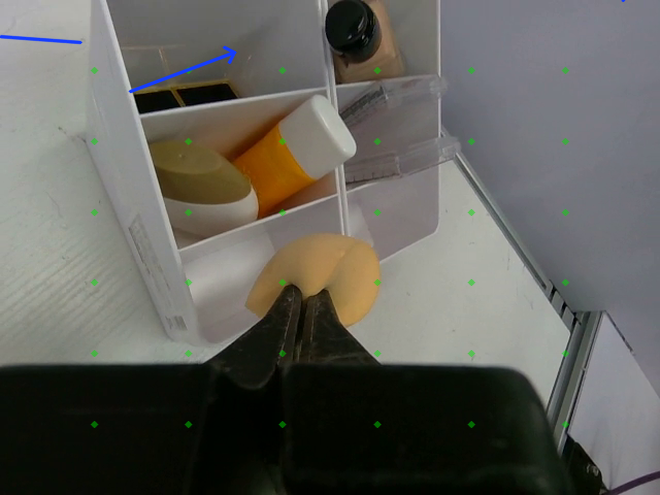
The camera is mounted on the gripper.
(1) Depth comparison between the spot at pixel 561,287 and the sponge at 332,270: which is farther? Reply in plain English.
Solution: That's the spot at pixel 561,287.
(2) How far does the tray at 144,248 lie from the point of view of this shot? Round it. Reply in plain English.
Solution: That's 21 centimetres.
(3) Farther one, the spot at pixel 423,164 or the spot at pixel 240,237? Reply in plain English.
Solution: The spot at pixel 423,164, by depth.
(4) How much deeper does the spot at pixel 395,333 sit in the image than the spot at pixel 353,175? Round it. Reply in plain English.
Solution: 11 centimetres more distance.
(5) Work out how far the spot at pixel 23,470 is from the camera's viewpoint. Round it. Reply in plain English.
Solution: Somewhere near 3 centimetres.
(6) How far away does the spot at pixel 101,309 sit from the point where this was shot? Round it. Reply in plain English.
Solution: Maybe 23 centimetres.
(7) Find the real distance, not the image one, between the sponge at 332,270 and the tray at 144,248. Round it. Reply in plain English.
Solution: Roughly 12 centimetres.
